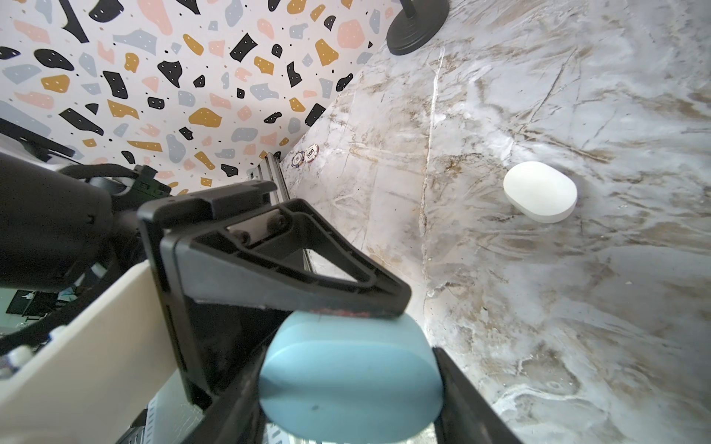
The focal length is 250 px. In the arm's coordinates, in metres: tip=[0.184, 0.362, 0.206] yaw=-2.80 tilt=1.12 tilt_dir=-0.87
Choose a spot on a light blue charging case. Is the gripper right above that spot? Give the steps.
Light blue charging case: at (351, 380)
Spot straight below the gripper: (351, 362)
Error right in the image ≈ 0.013 m
Error up in the image ≈ -0.006 m
Image right, in the arm's axes = (cos(yaw), sin(yaw)) = (cos(-2.80), sin(-2.80)) = (-0.942, -0.335)
Image up, in the arm's axes = (-sin(yaw), cos(yaw)) = (0.335, -0.942)
Move = error right * image right + error up * image up = 0.013 * (-0.942, -0.335) + (-0.006) * (0.335, -0.942) = (-0.014, 0.001) m
New position = tip + move = (0.184, 0.362) + (-0.014, 0.001) = (0.170, 0.363) m
Distance to move = sqrt((-0.014)^2 + 0.001^2) = 0.014 m
Lined up (within 0.02 m)? 0.014 < 0.02, so yes
